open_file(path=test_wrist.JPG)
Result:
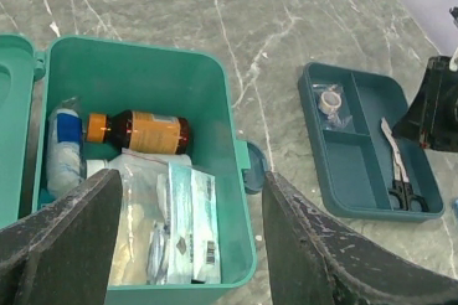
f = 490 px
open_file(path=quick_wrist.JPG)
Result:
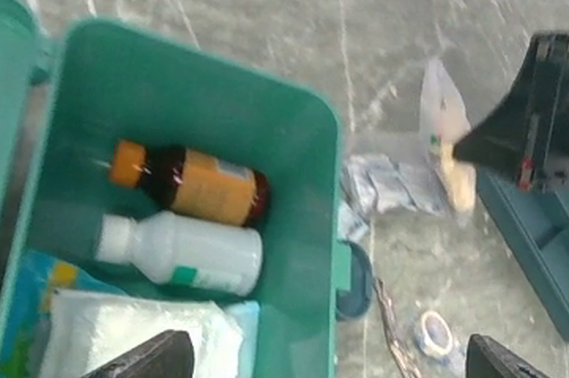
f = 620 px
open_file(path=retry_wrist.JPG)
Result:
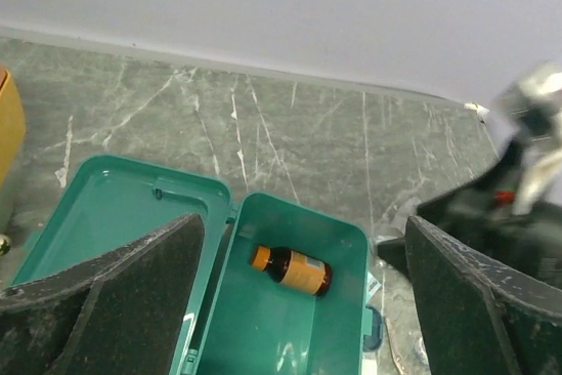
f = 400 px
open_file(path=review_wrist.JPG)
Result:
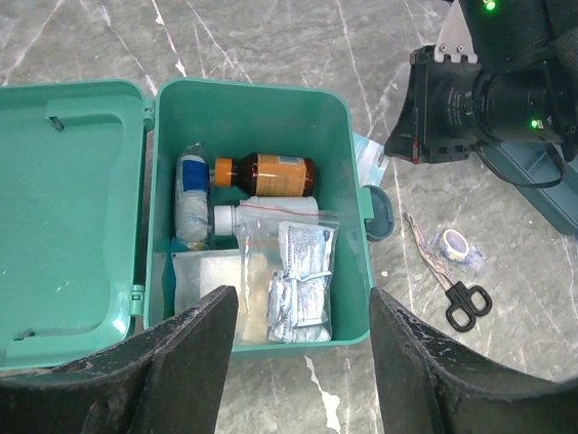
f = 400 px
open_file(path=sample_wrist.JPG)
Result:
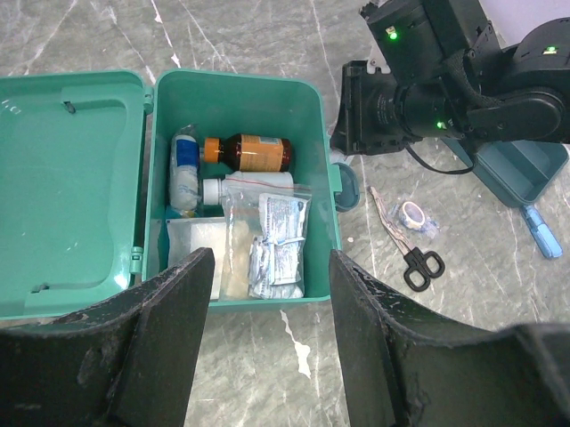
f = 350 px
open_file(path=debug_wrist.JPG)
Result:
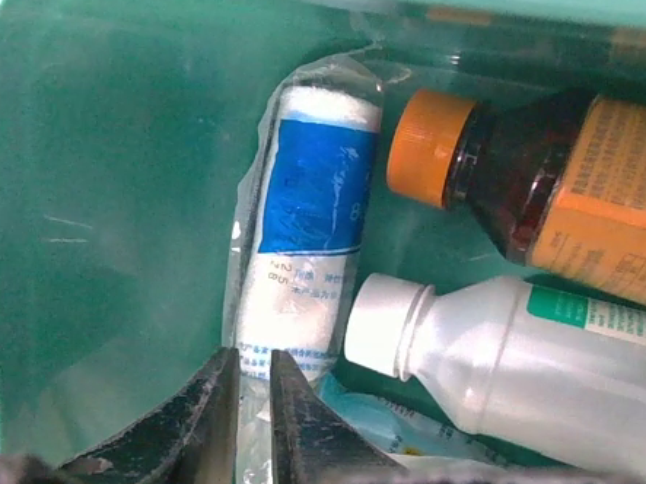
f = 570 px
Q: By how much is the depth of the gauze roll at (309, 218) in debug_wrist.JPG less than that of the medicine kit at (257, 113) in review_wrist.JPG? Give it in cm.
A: 21 cm
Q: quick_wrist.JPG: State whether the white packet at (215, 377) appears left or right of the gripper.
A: Left
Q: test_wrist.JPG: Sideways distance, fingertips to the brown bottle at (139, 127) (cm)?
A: Left by 7 cm
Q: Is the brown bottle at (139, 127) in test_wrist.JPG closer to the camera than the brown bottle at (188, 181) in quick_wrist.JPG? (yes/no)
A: No
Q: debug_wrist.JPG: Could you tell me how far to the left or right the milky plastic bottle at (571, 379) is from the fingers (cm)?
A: Right by 7 cm
